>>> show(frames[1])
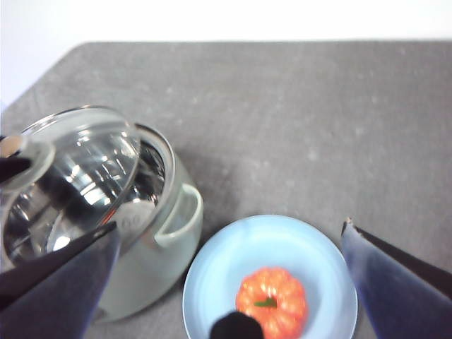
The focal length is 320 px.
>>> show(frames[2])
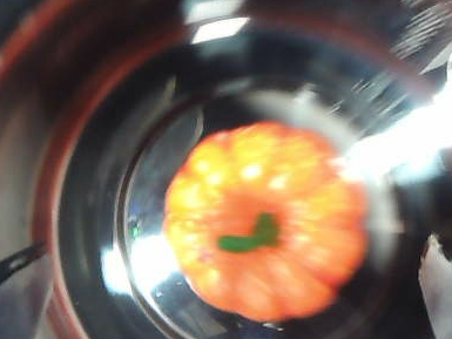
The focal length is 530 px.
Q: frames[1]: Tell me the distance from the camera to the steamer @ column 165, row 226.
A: 341 millimeters
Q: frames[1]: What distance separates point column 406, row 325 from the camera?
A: 92 millimeters
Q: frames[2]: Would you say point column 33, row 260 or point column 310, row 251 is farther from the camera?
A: point column 310, row 251
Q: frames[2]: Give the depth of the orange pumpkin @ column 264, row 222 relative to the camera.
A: 187 millimeters
